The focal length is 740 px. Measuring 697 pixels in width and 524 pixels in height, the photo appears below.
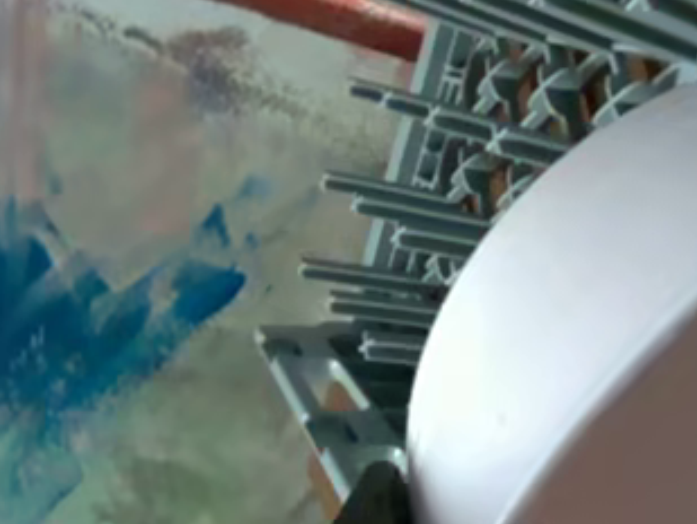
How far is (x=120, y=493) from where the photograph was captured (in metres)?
0.61

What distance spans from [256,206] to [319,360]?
0.17 meters

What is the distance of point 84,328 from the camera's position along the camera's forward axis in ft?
1.80

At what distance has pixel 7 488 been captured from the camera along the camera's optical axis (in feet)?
1.89

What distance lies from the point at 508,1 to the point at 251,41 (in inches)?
9.15

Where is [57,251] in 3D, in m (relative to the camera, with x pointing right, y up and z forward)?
(-0.199, 0.007, 0.523)

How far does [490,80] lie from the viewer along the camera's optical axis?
1.275ft

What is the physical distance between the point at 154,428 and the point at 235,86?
275 mm

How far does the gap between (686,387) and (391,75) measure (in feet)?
1.54

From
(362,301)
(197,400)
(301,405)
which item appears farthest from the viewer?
(197,400)

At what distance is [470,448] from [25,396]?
545mm

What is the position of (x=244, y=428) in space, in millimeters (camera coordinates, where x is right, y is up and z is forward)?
(-84, -137, 622)

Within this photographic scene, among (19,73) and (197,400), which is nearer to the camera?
(19,73)

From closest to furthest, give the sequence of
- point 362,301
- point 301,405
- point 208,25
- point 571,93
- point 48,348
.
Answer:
point 571,93 < point 301,405 < point 362,301 < point 208,25 < point 48,348

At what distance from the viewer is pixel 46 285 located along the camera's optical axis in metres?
0.53

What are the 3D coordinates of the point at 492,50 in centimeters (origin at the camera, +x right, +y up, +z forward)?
(8.4, 12.1, 41.3)

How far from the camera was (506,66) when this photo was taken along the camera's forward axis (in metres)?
0.39

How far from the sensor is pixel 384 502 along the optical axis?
0.08m

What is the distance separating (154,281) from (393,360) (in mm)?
216

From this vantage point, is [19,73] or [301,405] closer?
[301,405]

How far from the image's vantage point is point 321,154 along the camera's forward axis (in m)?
0.56

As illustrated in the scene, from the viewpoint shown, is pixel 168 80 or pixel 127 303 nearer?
pixel 168 80

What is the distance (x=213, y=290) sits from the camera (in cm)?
56.9
